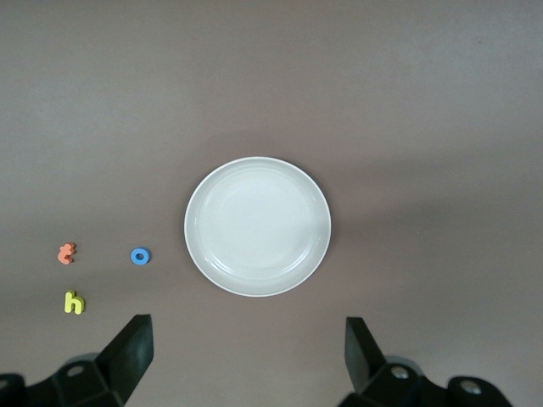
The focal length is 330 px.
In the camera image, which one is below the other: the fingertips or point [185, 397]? point [185, 397]
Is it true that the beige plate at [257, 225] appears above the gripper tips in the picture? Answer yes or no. yes
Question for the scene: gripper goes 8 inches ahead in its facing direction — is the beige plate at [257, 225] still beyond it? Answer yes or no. yes
